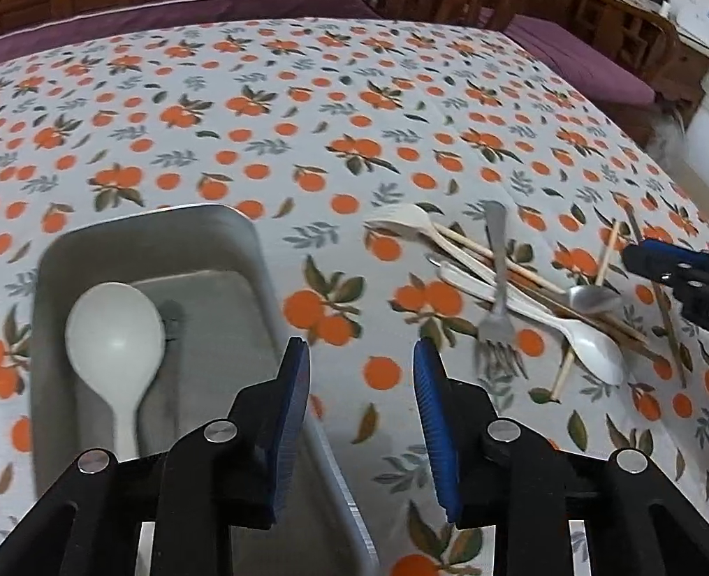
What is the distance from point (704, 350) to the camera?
273mm

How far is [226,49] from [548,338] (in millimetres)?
491

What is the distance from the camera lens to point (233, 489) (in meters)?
0.07

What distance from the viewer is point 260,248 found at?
8.56 inches

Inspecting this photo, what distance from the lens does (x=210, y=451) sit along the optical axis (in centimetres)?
7.4

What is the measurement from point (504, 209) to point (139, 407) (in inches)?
12.01

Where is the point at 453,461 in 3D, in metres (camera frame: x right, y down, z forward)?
(0.019, 0.034, 0.077)

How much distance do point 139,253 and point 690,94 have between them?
1927 mm

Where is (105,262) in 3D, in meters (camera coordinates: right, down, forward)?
(-0.145, -0.012, 0.219)

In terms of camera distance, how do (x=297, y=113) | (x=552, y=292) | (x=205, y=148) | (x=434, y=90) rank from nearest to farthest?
(x=552, y=292) → (x=205, y=148) → (x=297, y=113) → (x=434, y=90)

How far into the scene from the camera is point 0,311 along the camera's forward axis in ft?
0.71

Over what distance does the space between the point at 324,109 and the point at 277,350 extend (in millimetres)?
267

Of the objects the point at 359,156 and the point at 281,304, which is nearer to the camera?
the point at 281,304

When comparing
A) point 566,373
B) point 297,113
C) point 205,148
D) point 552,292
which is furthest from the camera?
point 297,113

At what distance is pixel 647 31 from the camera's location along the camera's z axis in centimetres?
95.3

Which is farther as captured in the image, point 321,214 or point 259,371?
point 321,214

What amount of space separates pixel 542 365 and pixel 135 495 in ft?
0.81

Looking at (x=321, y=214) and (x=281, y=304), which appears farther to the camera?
(x=321, y=214)

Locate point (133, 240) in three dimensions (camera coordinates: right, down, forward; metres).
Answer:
(-0.126, -0.024, 0.220)

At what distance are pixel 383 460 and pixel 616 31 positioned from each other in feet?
5.01

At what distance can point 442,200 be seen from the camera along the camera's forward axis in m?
0.34

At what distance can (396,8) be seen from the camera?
2.928 feet

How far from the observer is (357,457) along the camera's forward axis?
0.680ft
